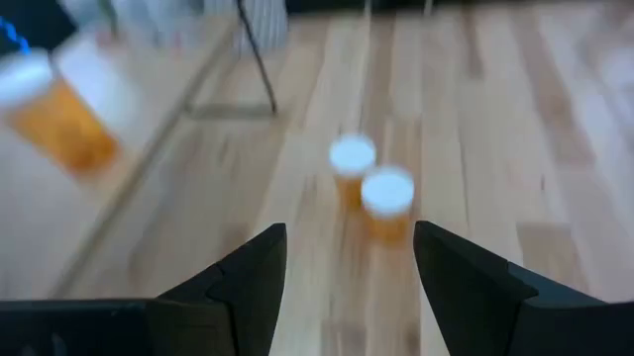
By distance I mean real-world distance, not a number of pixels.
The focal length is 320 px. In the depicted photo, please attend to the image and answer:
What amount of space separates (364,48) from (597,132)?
0.341m

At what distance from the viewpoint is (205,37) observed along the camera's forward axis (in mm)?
324

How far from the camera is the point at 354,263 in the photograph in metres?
0.309

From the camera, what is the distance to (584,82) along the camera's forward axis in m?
0.408

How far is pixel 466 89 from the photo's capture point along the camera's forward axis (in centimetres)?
43.5

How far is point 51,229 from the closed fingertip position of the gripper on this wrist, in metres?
0.198

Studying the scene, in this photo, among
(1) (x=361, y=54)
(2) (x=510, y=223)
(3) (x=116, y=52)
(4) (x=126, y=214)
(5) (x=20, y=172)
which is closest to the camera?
(5) (x=20, y=172)

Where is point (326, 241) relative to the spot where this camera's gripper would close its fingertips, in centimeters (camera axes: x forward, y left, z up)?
(21.8, 0.4, -4.2)

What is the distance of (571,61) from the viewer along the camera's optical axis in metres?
0.436

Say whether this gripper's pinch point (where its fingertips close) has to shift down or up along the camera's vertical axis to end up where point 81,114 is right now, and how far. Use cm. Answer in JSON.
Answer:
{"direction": "up", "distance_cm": 6.6}

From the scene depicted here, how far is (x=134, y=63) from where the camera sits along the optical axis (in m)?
0.313

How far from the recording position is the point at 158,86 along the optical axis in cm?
28.0

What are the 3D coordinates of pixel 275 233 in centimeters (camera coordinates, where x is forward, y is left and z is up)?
(9.5, 1.3, -1.5)

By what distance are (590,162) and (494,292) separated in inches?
14.62

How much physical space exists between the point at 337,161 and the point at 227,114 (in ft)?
0.829

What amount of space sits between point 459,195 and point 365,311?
0.156 meters

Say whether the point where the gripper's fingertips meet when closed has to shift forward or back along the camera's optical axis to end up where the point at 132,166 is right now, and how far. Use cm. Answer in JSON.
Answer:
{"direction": "forward", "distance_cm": 11.2}

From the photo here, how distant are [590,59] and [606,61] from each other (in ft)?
0.057

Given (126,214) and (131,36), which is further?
(126,214)

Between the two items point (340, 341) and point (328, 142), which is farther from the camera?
point (328, 142)

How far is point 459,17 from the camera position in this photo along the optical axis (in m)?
0.550

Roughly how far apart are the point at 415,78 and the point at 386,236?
0.877 feet

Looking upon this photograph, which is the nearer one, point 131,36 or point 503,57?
point 131,36

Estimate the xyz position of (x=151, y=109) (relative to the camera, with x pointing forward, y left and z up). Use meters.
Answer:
(0.260, 0.138, 0.060)

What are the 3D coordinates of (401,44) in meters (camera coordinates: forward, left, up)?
(0.526, -0.134, 0.228)

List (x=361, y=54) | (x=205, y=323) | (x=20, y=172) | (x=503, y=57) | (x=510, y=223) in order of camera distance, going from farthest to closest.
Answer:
(x=361, y=54) → (x=503, y=57) → (x=510, y=223) → (x=20, y=172) → (x=205, y=323)

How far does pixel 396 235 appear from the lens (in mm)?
309
